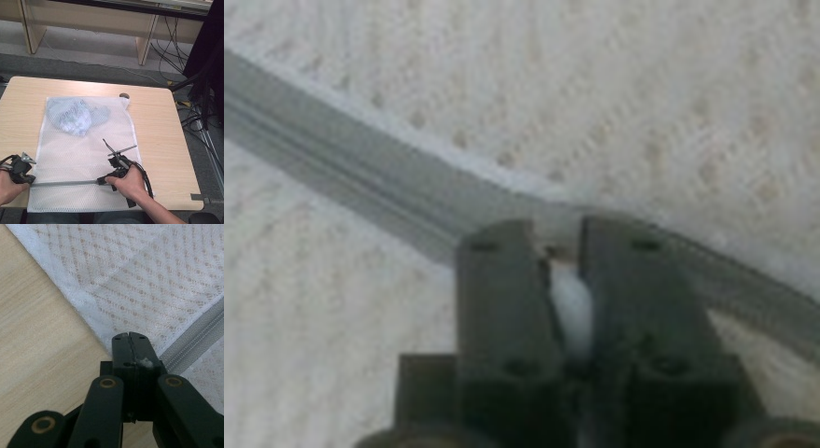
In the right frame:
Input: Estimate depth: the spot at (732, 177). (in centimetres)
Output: 13.3 centimetres
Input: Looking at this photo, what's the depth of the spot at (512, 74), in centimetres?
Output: 15.3 centimetres
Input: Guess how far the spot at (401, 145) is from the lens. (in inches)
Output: 6.3 inches
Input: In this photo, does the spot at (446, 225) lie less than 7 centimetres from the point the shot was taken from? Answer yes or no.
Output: no
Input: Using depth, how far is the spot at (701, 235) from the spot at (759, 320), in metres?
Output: 0.014 metres
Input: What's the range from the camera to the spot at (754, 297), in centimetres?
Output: 12.1 centimetres
